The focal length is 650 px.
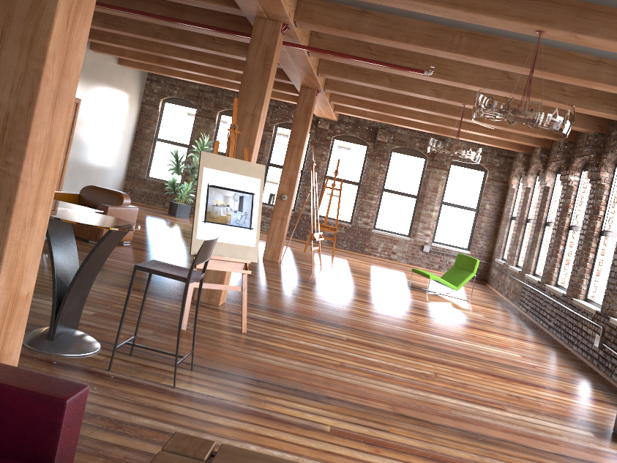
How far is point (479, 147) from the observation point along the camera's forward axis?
9.32 meters

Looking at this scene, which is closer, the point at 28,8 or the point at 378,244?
the point at 28,8

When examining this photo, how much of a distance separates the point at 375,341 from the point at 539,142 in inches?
276

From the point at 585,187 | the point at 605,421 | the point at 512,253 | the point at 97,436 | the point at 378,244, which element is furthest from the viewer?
the point at 378,244

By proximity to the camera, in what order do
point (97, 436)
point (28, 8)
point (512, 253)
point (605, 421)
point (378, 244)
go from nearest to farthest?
point (28, 8) < point (97, 436) < point (605, 421) < point (512, 253) < point (378, 244)

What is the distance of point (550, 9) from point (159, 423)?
4.20 metres

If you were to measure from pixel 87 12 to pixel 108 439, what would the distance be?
6.88 ft

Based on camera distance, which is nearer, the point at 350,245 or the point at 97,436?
the point at 97,436

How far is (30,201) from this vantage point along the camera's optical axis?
260 centimetres

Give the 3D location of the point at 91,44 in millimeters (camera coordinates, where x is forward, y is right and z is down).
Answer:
(12941, -4343, -3751)

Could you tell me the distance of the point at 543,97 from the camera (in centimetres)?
487

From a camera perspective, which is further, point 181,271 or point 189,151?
point 189,151

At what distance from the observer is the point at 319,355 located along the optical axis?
5891 millimetres

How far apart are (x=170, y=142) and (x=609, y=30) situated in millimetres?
12898

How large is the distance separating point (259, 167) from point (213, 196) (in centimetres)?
59

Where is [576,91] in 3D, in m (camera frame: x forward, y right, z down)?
(7.89, 3.33, -1.73)

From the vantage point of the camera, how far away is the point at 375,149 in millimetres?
15801

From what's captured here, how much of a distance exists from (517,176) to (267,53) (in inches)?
389

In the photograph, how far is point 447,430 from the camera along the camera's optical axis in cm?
465

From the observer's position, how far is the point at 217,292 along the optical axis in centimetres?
696

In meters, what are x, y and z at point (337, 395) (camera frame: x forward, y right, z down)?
(4.88, 0.21, 1.22)

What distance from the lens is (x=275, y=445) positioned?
3.77 m

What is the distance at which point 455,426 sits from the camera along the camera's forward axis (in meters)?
4.78
